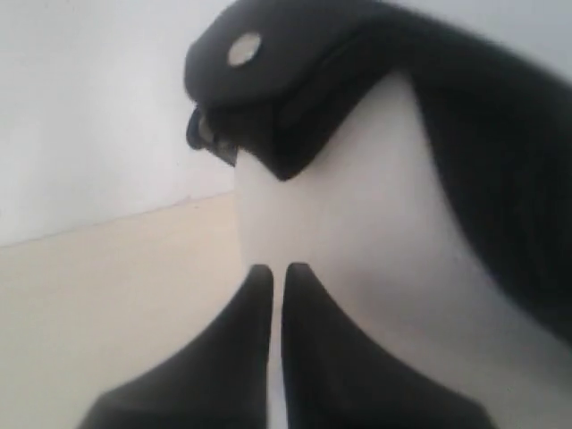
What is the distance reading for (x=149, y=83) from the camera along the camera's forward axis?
53.4 cm

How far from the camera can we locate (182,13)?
20.01 inches

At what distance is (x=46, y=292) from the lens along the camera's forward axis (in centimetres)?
48.8

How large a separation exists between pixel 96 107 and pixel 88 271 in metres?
0.192

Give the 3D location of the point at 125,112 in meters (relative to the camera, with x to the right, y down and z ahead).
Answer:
(-0.194, -0.100, 0.539)

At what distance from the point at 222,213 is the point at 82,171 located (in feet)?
0.641

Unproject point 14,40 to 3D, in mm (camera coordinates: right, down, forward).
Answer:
(-271, -154, 445)

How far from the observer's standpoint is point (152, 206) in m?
0.628

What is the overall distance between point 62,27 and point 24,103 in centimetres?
9.3

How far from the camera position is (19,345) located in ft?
1.402

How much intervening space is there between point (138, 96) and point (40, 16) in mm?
129

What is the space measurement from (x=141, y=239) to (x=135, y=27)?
26.1cm

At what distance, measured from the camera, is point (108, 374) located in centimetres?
41.1

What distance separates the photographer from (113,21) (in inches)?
18.85

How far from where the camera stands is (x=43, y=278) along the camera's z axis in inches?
19.86

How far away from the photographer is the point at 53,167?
53.3 cm

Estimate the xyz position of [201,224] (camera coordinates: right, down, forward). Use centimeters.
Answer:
(-11.8, 4.3, 62.2)

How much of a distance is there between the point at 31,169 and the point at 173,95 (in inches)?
7.38
